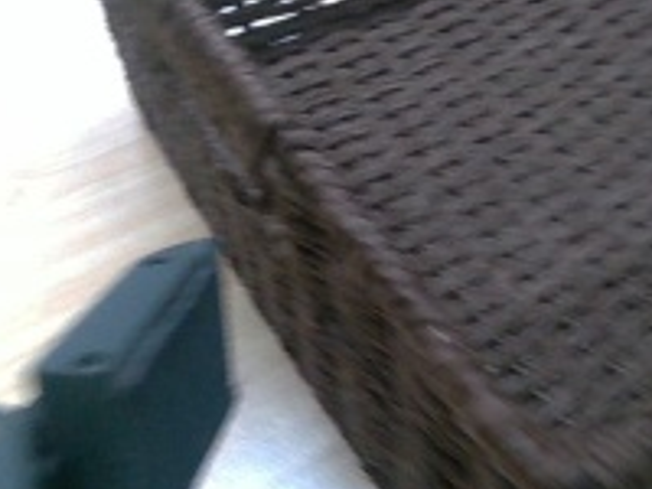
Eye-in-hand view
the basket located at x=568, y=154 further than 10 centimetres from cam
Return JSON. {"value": true}
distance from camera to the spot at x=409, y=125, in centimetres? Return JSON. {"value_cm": 30.2}
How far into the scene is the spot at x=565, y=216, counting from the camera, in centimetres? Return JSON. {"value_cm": 26.8}
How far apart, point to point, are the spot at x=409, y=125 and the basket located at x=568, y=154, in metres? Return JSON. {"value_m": 0.068}
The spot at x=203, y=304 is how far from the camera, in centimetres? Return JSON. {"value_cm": 9.1}
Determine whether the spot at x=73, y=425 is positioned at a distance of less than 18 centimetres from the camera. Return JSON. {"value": true}
